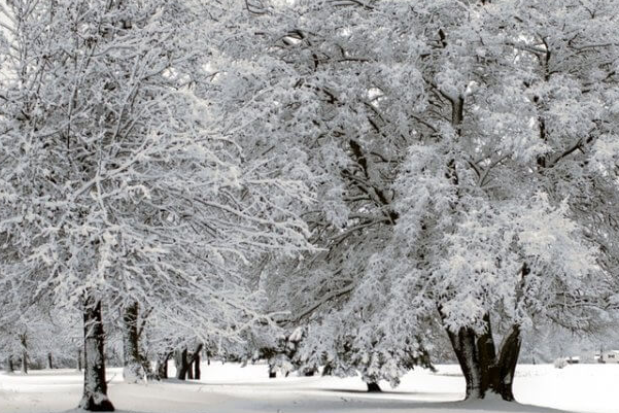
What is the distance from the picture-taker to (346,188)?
20727 mm

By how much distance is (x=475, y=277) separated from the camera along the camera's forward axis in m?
16.3

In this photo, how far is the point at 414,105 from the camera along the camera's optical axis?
19174 mm

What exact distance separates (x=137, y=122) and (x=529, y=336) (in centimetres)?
1278

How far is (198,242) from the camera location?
15.8 metres

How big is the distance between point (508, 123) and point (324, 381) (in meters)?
34.4

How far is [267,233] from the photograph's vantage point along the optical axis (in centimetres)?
1638

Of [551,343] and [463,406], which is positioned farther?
[551,343]

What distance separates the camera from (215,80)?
822 inches

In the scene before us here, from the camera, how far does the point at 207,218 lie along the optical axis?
56.1ft

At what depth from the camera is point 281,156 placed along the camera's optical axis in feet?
61.5

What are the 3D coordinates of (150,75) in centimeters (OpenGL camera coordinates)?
(-309, 257, -1678)

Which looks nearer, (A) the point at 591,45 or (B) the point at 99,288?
(B) the point at 99,288

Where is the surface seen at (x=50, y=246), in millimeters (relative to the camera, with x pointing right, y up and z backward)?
(-4158, -667, -13943)

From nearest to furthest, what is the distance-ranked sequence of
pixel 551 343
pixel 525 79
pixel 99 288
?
pixel 99 288
pixel 525 79
pixel 551 343

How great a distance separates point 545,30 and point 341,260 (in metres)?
7.73

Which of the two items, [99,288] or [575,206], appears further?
[575,206]

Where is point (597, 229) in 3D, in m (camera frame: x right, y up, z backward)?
(7.17, -0.55, -19.55)

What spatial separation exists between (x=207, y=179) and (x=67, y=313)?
532 centimetres

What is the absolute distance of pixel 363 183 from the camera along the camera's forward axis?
67.7ft

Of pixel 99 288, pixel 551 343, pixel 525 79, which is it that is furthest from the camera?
pixel 551 343

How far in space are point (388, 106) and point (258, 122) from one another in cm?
343

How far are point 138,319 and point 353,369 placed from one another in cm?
2126
